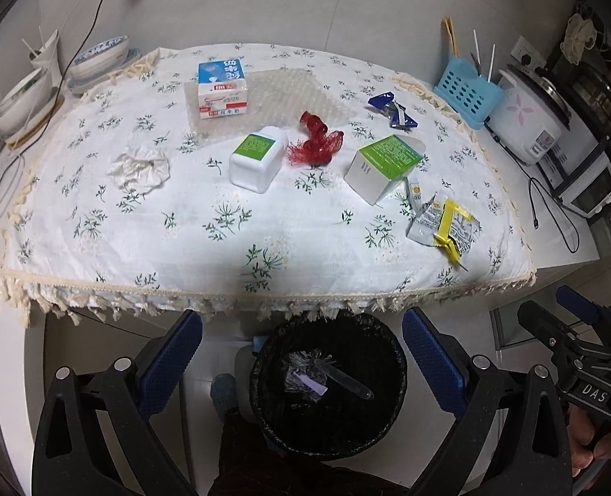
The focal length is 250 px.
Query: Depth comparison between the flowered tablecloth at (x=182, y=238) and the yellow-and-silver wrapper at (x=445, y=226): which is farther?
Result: The yellow-and-silver wrapper
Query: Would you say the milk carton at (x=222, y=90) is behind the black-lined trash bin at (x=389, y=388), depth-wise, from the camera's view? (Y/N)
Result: N
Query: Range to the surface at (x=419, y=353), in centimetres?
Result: Approximately 8.9 cm
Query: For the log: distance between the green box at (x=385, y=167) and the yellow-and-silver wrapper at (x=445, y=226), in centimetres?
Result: Approximately 9.9 cm
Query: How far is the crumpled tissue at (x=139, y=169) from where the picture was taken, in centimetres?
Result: Approximately 21.6 cm
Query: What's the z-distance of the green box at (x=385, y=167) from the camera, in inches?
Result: Approximately 9.2 in
